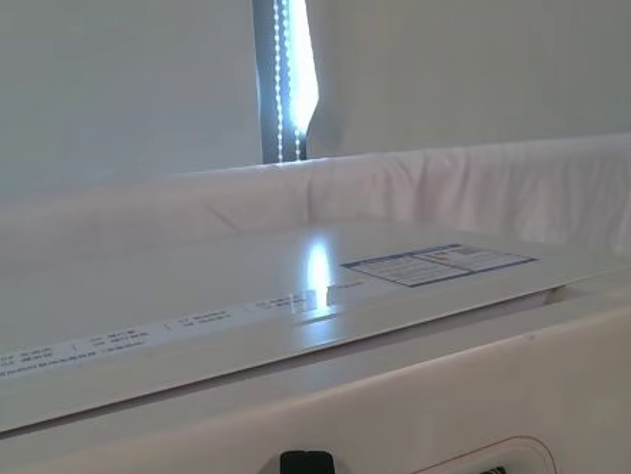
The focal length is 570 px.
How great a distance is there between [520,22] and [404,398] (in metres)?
0.893

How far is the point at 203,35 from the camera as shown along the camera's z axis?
0.743 m

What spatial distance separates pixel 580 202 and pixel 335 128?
344 mm

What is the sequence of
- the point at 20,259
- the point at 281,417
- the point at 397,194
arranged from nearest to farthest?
the point at 281,417
the point at 20,259
the point at 397,194

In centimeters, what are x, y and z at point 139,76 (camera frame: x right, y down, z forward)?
(-22.2, -20.2, 70.9)

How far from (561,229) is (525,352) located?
1.936 ft

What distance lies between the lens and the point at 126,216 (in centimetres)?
46.7

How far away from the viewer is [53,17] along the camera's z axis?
2.147 ft

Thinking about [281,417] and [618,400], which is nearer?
[281,417]

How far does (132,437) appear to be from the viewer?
0.524 ft

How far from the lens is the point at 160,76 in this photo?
722mm

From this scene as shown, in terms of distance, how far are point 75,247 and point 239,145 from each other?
0.377 meters

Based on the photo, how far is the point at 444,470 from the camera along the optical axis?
0.201m

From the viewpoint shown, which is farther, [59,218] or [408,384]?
[59,218]

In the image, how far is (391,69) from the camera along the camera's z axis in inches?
34.09

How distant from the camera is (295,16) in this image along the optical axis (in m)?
0.789

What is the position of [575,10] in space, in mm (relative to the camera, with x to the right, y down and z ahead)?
(423, -369, 973)

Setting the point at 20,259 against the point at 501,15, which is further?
the point at 501,15

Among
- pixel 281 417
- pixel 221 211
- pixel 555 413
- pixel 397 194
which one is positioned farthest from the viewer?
pixel 397 194

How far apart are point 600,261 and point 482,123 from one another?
669 mm

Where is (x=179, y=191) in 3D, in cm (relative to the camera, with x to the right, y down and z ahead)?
(-12.0, -4.0, 49.3)

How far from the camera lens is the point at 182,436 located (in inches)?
6.42
